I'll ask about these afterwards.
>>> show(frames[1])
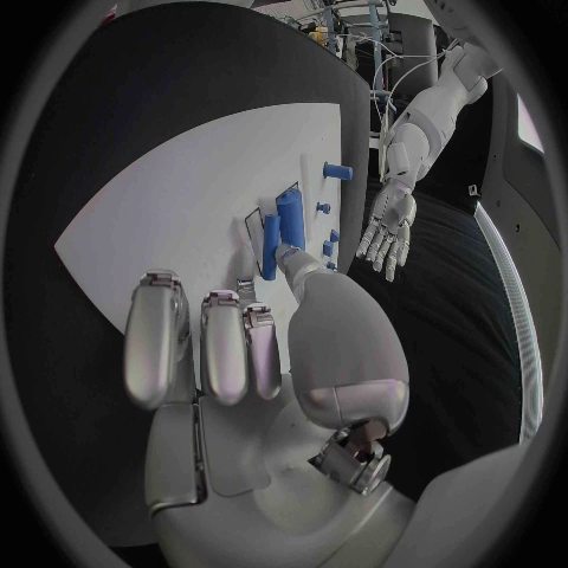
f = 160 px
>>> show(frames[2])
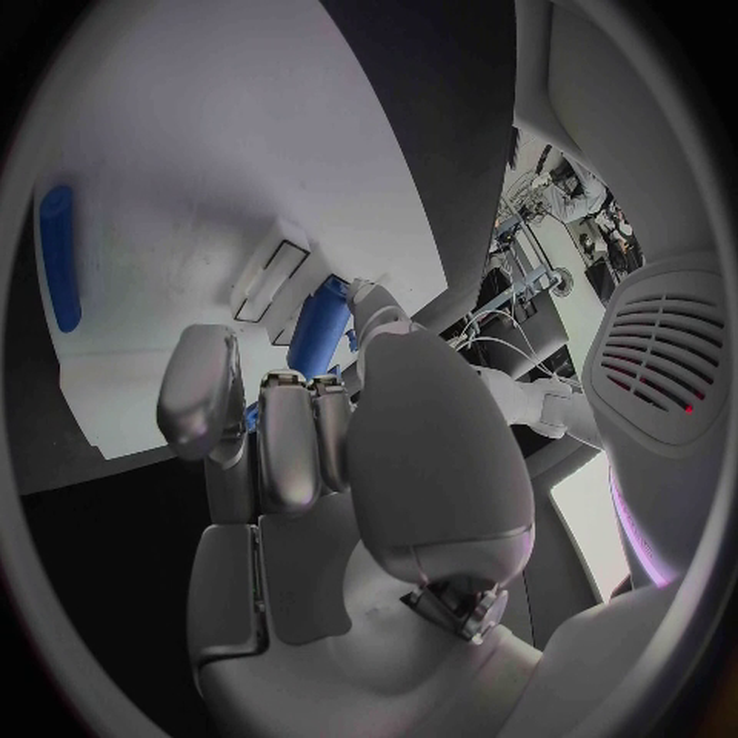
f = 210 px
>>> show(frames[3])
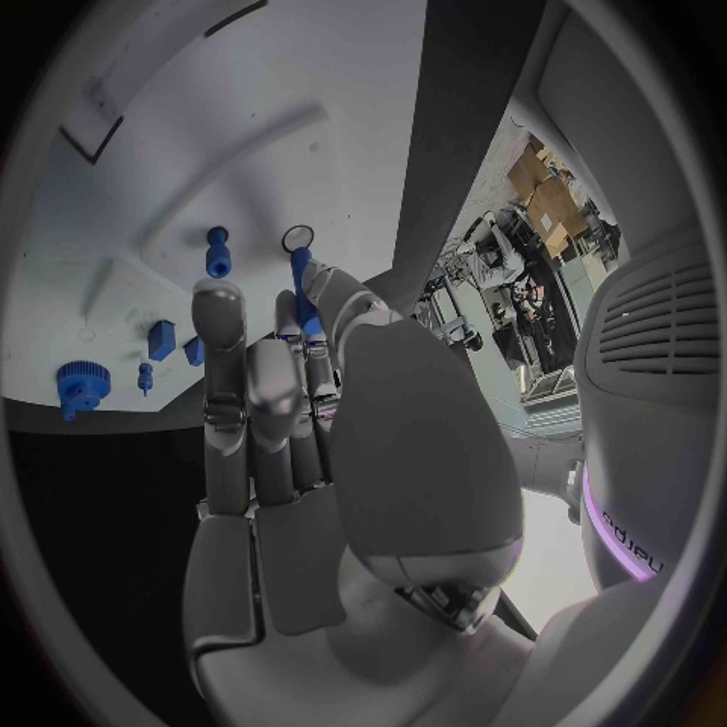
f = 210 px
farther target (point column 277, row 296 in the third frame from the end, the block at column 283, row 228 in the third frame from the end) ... point column 277, row 296 in the third frame from the end
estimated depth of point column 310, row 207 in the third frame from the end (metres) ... 0.220
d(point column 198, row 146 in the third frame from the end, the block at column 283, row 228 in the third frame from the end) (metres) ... 0.098
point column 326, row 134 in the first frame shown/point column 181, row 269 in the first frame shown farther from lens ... point column 326, row 134 in the first frame shown
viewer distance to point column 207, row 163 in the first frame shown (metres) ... 0.097
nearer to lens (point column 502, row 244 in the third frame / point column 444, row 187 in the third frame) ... point column 444, row 187 in the third frame
